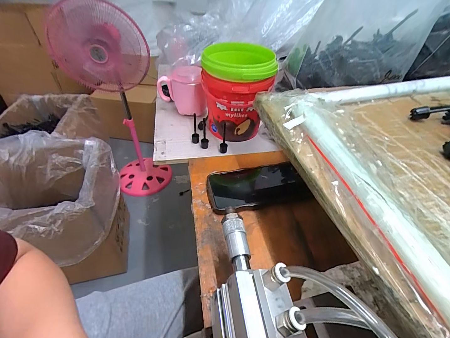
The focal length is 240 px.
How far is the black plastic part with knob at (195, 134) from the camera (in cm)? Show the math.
Edge pixels: (195, 113), (195, 143)
True size: about 5.8 cm
Apparent size = 143 - 113 = 30 px
Distance = focal length * true size / apparent size = 240 * 5.8 / 30 = 46.4 cm
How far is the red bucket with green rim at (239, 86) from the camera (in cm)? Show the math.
Edge pixels: (238, 41), (238, 142)
True size: about 19.7 cm
Apparent size = 142 - 41 = 101 px
Distance = focal length * true size / apparent size = 240 * 19.7 / 101 = 46.8 cm
